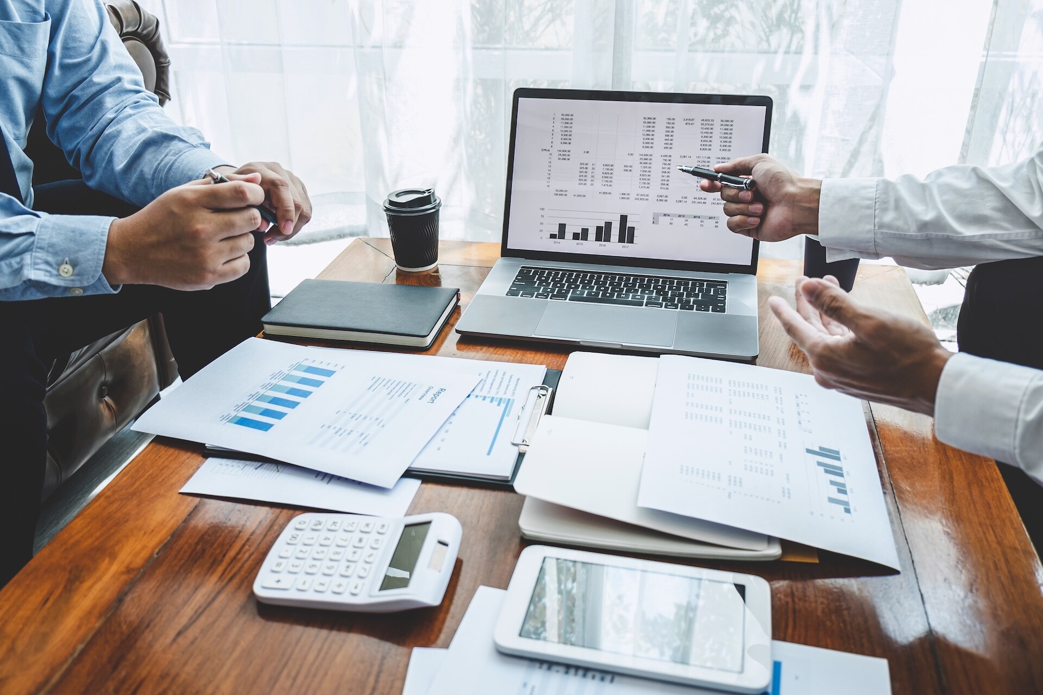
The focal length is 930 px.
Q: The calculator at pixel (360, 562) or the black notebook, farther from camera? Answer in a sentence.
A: Of the two, the calculator at pixel (360, 562) and the black notebook, the farther is the black notebook.
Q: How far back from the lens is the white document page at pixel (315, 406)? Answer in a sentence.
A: From where the picture was taken, the white document page at pixel (315, 406) is about 87.0 centimetres away.
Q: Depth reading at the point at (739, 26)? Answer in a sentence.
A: Measured from the camera, the point at (739, 26) is 154.9 centimetres away.
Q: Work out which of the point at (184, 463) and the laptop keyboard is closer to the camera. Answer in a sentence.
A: Measured from the camera, the closer of the point at (184, 463) and the laptop keyboard is the point at (184, 463).
